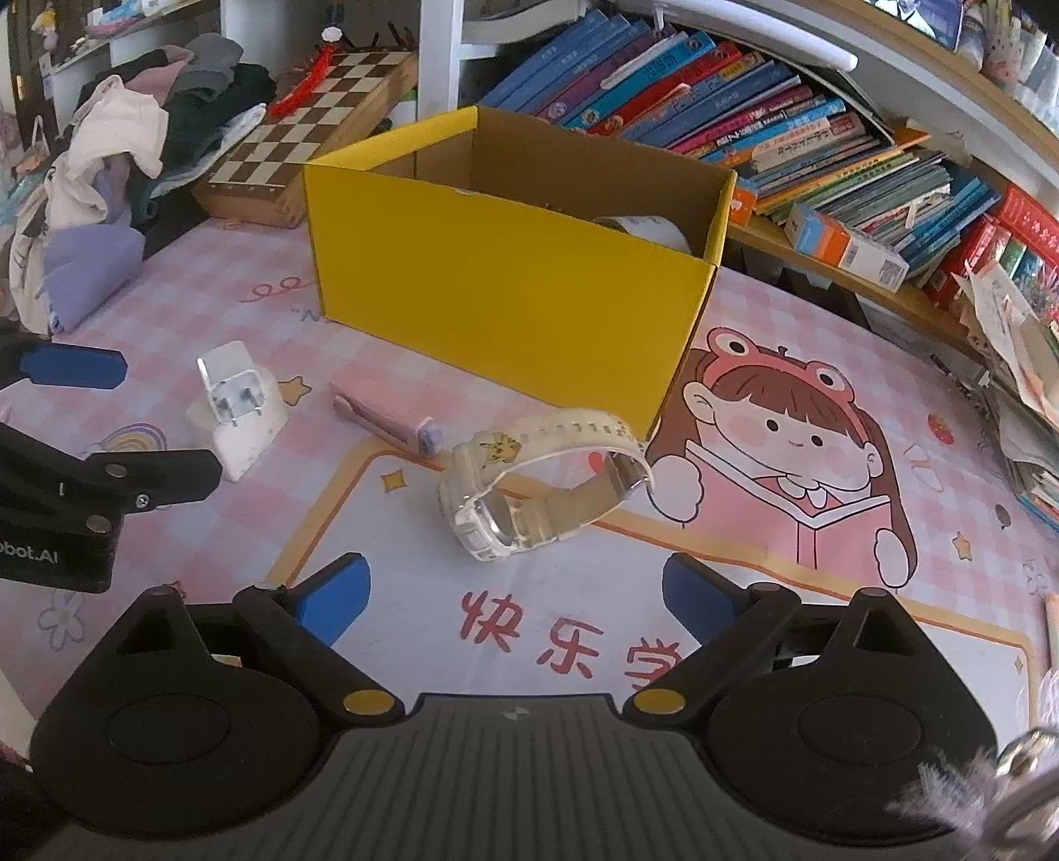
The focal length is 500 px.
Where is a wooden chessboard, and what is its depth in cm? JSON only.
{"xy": [255, 183], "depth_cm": 39.1}
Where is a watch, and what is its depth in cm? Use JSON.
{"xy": [494, 524], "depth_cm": 19.9}
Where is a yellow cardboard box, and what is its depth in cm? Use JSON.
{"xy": [457, 246], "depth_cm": 24.0}
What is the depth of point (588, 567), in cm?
22.5
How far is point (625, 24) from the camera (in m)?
0.378
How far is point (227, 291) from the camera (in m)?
0.348
